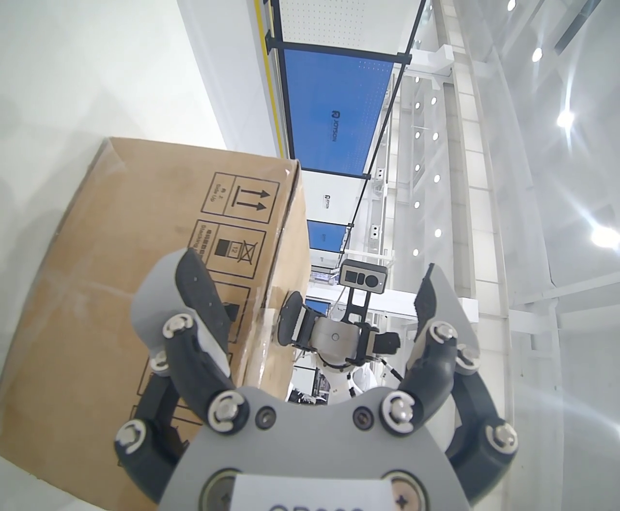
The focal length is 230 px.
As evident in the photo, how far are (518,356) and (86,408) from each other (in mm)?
5750

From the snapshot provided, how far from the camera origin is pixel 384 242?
22.065ft

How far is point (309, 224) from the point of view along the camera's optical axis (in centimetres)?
435.5

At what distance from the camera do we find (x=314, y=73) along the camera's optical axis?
2.029m

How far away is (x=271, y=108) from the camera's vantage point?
222.4 centimetres

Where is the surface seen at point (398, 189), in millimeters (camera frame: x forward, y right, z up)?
(6698, 2426, 1910)

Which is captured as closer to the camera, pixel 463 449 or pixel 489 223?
pixel 463 449

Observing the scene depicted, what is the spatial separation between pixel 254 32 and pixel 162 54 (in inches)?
79.12

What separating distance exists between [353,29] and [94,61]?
2.235 m

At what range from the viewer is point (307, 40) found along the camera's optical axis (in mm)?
1800

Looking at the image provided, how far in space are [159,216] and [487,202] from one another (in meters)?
6.151

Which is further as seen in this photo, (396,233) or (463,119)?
(396,233)

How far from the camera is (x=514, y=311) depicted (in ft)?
13.828

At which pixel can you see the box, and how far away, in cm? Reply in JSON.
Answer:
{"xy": [146, 218], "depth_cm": 15.8}

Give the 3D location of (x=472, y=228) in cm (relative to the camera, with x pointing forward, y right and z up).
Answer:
(479.1, 332.6, 56.7)

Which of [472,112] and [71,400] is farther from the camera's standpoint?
[472,112]

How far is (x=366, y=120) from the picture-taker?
7.699ft

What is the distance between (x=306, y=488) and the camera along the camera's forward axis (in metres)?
0.045
